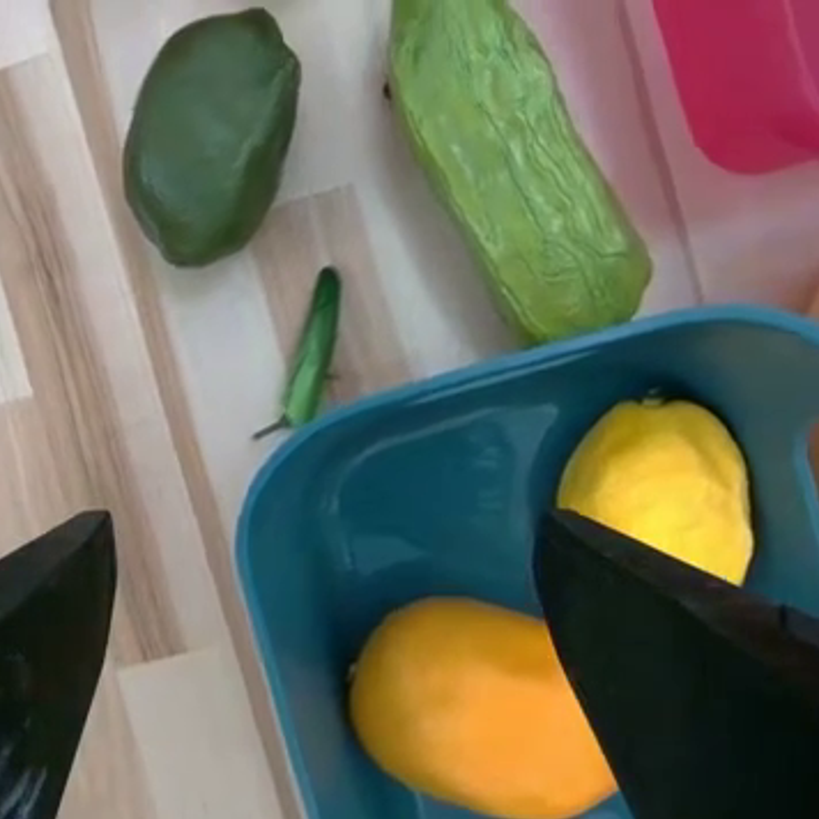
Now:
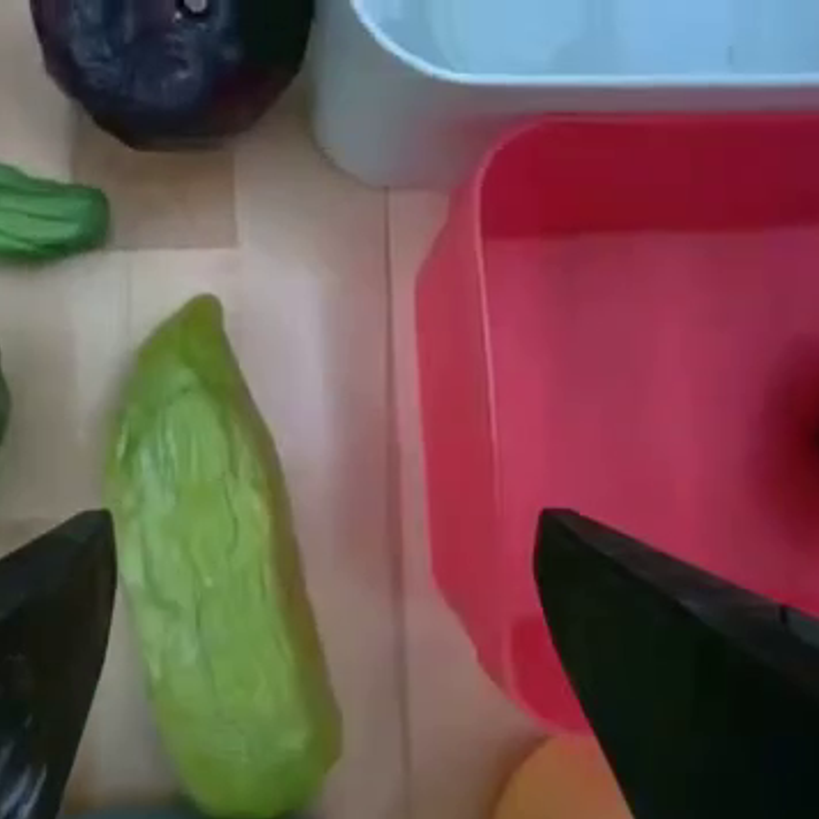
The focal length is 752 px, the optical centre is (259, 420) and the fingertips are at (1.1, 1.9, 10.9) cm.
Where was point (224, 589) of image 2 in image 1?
[523, 133]
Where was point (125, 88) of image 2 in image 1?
out of view
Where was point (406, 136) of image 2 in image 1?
out of view
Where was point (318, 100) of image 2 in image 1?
out of view
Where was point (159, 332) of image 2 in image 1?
out of view
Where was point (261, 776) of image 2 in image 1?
[592, 289]
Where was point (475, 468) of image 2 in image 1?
out of view
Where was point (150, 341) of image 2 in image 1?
out of view
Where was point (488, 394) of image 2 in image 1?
out of view
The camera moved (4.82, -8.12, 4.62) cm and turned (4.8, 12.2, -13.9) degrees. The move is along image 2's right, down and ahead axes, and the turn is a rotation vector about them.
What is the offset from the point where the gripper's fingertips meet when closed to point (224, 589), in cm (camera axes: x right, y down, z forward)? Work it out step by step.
In image 1: (523, 133)
Lens distortion: small
Corrected for the turn = (523, 133) rotated by (-4.8, -12.2, 13.9) degrees = (399, 263)
Parallax in y = 263 - 589 = -326 px
Pixels from centre = 263 - 420 = -157 px
Depth = (focal length * move down - pixels from centre * move ahead) / parallax = (752 * (-8.12) - (-157) * 4.62) / (-326) = (-6106.24 - (-725.34)) / (-326) = -5380.9 / (-326) = 16.5 cm
Right of the camera = (x - centre x) * depth / focal length = (224 - 259) * 16.5 / 752 = -0.8 cm
Down from the camera = (y - centre y) * depth / focal length = (589 - 420) * 16.5 / 752 = 3.7 cm
Offset = (right, down, depth) - fingertips = (-0.8, 3.7, 16.5) - (1.1, 1.9, 10.9) = (-1.9, 1.8, 5.6) cm
Would closing now pinch that exact spot? no
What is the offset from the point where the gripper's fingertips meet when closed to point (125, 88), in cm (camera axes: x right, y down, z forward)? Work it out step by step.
In image 1: out of view, so can't triangulate
Estimated depth ~ 16.7 cm
Right of the camera = (x - centre x) * depth / focal length = (125 - 259) * 16.7 / 752 = -3.0 cm
Down from the camera = (y - centre y) * depth / focal length = (88 - 420) * 16.7 / 752 = -7.4 cm
Offset = (right, down, depth) - fingertips = (-3.0, -7.4, 16.7) - (1.1, 1.9, 10.9) = (-4.1, -9.3, 5.8) cm
Would closing now pinch that exact spot? no
